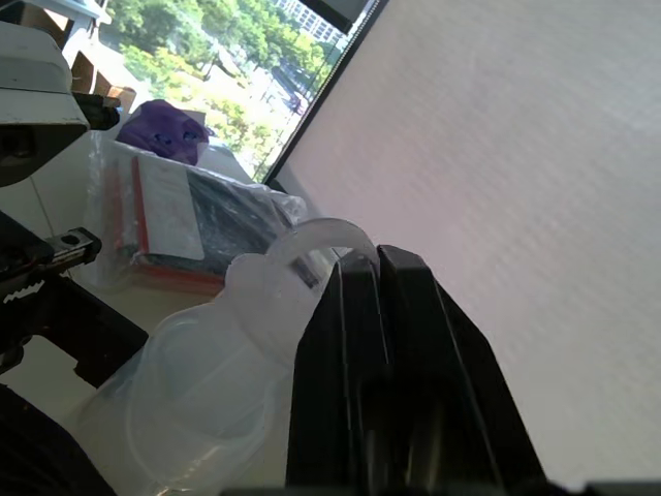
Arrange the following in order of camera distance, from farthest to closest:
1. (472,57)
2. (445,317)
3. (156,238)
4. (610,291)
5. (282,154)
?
(282,154) > (472,57) > (610,291) > (156,238) > (445,317)

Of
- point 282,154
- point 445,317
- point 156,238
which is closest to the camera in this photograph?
point 445,317

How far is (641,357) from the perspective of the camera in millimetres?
572

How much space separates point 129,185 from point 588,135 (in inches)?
26.05

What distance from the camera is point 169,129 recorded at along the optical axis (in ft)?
2.017

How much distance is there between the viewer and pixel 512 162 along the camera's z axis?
2.276 feet

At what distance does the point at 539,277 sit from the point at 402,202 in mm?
294

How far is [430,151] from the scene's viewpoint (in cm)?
79.2

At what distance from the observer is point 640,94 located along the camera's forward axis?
1.936 ft

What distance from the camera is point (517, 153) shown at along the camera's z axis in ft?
2.261

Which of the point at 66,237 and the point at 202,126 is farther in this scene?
the point at 202,126

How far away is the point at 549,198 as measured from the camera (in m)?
0.658

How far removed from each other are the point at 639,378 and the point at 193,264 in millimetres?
627

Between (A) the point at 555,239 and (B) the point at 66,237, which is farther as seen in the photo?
(A) the point at 555,239

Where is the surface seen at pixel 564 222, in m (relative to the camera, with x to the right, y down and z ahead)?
(0.383, -0.039, 0.644)

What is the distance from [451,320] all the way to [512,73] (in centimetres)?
76.5

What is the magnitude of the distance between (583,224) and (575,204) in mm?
34

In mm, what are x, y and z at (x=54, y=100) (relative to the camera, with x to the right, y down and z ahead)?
(-81, -44, 120)

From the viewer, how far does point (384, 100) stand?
860mm

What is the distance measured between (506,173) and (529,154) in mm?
46

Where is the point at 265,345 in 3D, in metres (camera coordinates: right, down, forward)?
(-0.015, 0.025, 0.102)

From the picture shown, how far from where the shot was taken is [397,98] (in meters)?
0.841

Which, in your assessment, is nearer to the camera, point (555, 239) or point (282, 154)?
point (555, 239)
